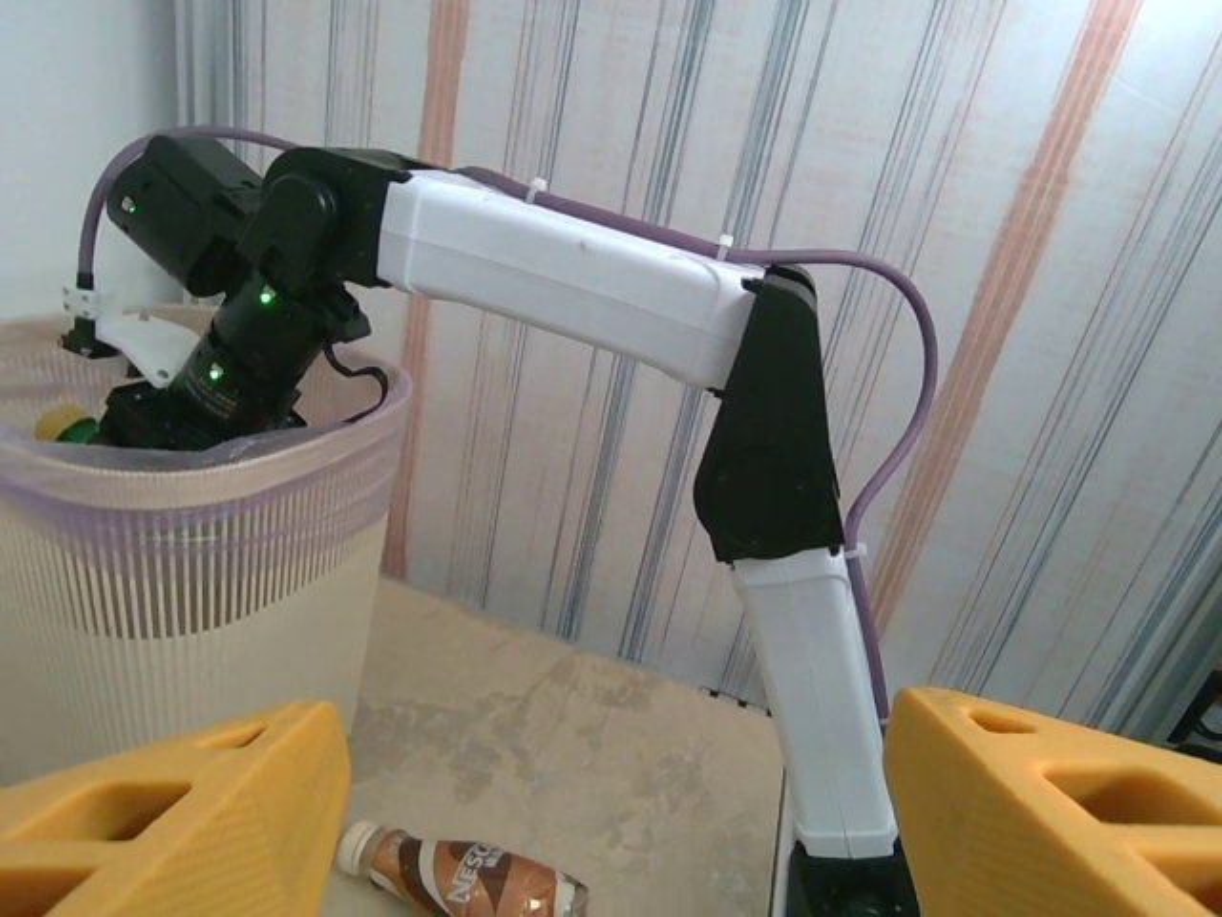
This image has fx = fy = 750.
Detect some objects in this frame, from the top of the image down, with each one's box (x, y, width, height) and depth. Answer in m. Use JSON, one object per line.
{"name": "striped curtain", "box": [178, 0, 1044, 728], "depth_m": 0.575}
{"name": "white plastic basket", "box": [0, 319, 411, 462], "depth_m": 0.382}
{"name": "brown Nescafe bottle", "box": [336, 821, 252, 96], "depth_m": 0.458}

